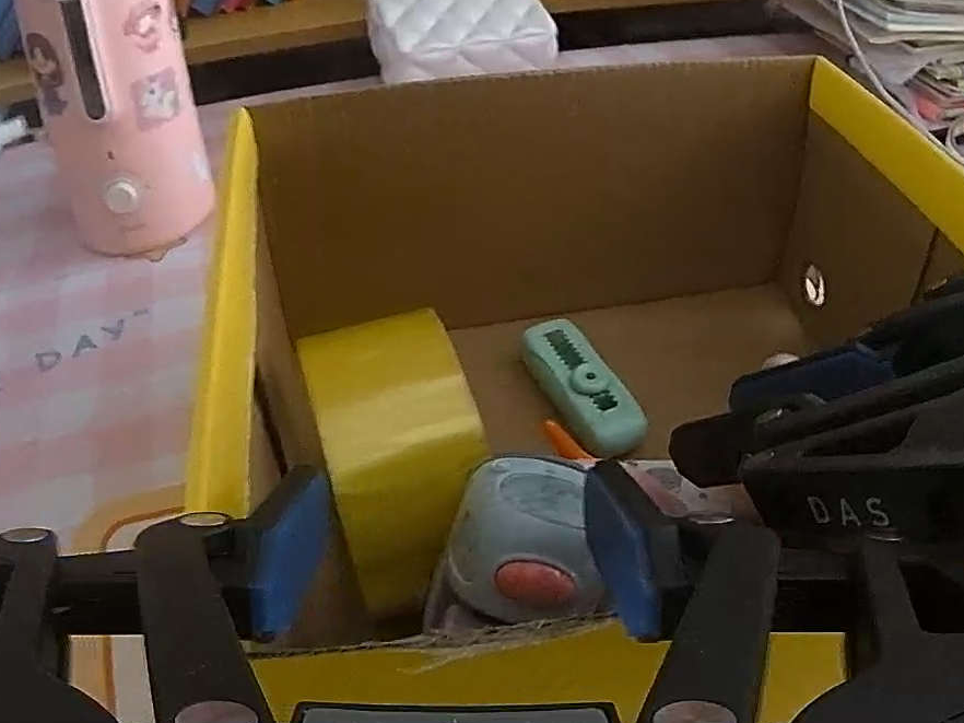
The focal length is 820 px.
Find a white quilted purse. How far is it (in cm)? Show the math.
Pixel: (462, 30)
Opposite edges: (367, 23), (544, 6)
Apparent size = √((544 - 367)² + (23 - 6)²) = 178 px
True size ≈ 12.8 cm
Distance from the camera = focal length · true size / apparent size = 820 · 12.8 / 178 = 59.0 cm
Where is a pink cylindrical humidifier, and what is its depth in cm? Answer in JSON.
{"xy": [118, 101], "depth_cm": 37.6}
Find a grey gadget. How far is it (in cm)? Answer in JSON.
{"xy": [522, 538], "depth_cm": 17.3}
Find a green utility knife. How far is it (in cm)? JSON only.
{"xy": [583, 385], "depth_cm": 30.7}
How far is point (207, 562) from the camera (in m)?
0.088
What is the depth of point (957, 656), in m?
0.061
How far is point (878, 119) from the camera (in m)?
0.276
